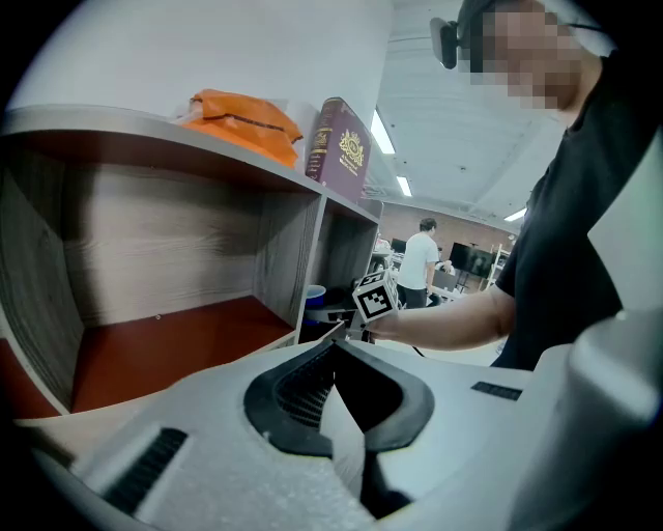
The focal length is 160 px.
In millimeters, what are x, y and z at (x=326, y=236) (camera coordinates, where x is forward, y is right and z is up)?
(456, -12, 80)

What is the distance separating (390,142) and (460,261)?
3.699 m

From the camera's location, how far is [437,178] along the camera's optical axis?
2.770 meters

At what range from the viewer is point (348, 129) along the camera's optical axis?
0.276m

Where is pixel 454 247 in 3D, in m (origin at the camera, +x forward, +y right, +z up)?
(3.610, 3.348, 0.455)

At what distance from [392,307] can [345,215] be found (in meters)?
0.253

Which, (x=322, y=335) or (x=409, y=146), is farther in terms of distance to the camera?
(x=409, y=146)

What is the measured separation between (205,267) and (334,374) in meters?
0.239

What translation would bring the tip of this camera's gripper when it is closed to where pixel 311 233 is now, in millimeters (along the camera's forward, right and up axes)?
(93, -34, 93)

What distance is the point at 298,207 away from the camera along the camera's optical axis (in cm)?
21.1

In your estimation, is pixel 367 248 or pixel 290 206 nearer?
pixel 290 206

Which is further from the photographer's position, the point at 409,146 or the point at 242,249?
the point at 409,146

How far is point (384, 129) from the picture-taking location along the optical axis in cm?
136.8

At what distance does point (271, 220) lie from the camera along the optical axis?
0.804 feet

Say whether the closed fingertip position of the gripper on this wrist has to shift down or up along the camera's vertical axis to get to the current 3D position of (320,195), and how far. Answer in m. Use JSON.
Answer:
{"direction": "up", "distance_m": 0.141}

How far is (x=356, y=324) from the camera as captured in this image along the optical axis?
11.42 inches

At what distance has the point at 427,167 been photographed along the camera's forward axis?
2510 mm

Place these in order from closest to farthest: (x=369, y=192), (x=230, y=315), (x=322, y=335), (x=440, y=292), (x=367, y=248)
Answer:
(x=230, y=315) < (x=322, y=335) < (x=367, y=248) < (x=440, y=292) < (x=369, y=192)

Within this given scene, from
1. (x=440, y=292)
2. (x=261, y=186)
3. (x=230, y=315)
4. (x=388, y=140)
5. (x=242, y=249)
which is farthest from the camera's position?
(x=440, y=292)

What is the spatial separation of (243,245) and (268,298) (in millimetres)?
104

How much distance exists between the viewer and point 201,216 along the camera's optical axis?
183 millimetres

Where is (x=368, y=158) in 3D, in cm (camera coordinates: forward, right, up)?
(36.0, 9.8, 27.9)

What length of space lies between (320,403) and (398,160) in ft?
11.824

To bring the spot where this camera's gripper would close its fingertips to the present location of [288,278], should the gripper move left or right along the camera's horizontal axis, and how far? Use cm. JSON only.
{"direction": "left", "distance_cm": 7.2}

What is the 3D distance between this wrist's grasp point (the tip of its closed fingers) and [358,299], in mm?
168

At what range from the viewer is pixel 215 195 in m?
0.191

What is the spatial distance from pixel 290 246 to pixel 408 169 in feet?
12.202
